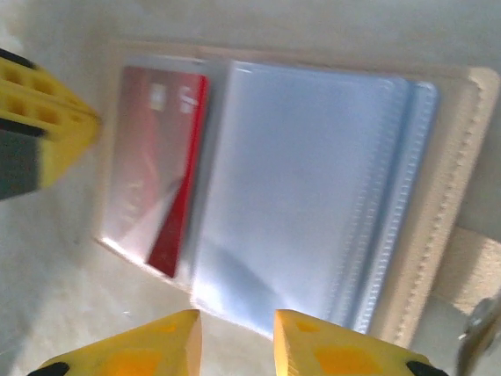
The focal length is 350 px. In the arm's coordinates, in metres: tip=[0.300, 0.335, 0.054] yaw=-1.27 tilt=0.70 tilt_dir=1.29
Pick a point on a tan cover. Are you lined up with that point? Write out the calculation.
Tan cover: at (468, 90)
Going straight down, the gripper lands at: (293, 290)
Error right in the image ≈ 0.048 m
Error up in the image ≈ 0.064 m
Image right, in the arm's axes = (cos(yaw), sin(yaw)) = (cos(-1.27), sin(-1.27)) = (0.296, -0.955)
Image up, in the arm's axes = (-sin(yaw), cos(yaw)) = (0.955, 0.296)
Move = error right × image right + error up × image up = 0.048 × (0.296, -0.955) + 0.064 × (0.955, 0.296) = (0.075, -0.027) m
Target = tip + move = (0.300, 0.335) + (0.075, -0.027) = (0.375, 0.308) m
Length of the move = √(0.075² + (-0.027)²) = 0.080 m
Lined up (within 0.02 m)? 0.080 ≥ 0.02, so no
